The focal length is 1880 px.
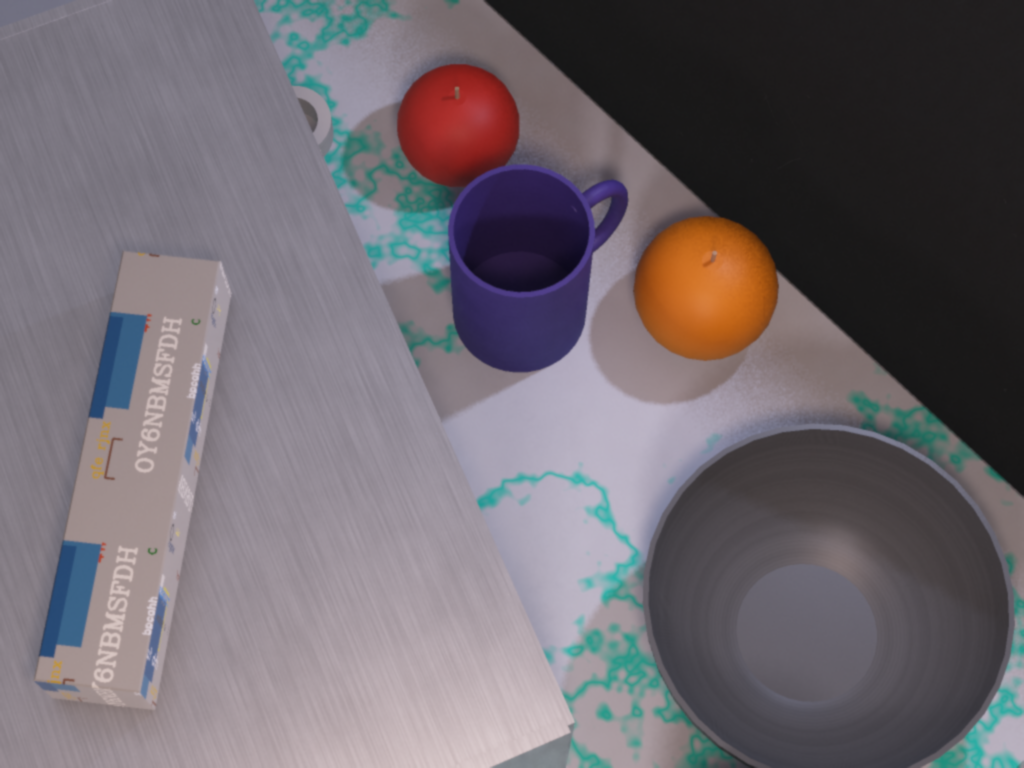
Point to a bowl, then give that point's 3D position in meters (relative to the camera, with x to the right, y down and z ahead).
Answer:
(828, 602), at (0.179, 0.123, 1.060)

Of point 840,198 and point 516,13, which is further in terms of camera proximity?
point 516,13

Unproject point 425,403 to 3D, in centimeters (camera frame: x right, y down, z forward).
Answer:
(-3.9, 0.9, 85.5)

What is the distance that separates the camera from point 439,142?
3.614ft

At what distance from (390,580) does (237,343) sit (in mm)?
134

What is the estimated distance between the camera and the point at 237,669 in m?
0.811

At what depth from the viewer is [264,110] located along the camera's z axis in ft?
2.982

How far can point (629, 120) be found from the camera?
4.841 feet

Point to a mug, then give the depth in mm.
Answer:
(525, 253), 1137 mm

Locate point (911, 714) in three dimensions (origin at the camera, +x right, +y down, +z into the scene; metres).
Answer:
(0.217, 0.179, 1.018)

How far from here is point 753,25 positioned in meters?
1.220

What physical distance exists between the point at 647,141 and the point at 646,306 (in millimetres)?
430

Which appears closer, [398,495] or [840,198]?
[398,495]

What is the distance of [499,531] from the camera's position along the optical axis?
1.078m

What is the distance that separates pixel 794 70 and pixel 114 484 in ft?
1.967

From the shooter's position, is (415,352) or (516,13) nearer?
(415,352)

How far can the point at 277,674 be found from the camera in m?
0.810

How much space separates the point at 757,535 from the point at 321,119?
367 mm

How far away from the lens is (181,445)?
808 millimetres
